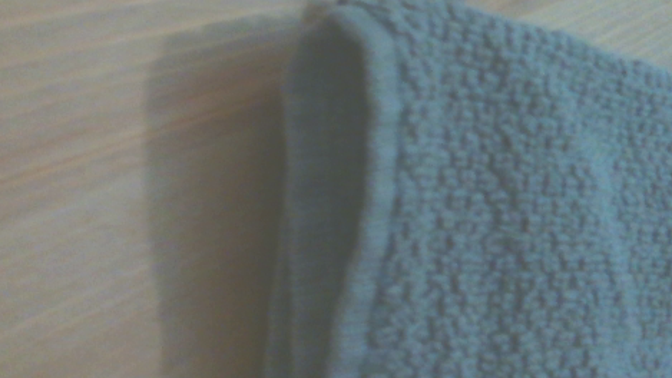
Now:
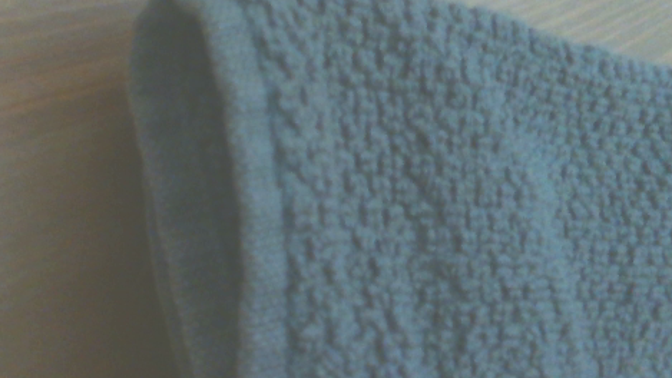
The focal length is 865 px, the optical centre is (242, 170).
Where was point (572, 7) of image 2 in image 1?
[614, 27]
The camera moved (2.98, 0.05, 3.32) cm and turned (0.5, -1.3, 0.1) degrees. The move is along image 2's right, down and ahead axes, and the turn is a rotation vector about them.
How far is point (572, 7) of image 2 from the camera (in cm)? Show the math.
In image 1: (614, 27)
Lens distortion: small
With the camera's turn undone = (614, 27) rotated by (-0.5, 1.3, -0.1) degrees = (637, 33)
Shift in x = 637 - 572 = 65 px
Pixels from centre = 637 - 242 = 395 px
Depth = (focal length * move right - pixels from centre * move ahead) / shift = (865 * 2.98 - 395 * 3.32) / 65 = (2577.7 - 1311.4) / 65 = 1266.3 / 65 = 19.5 cm
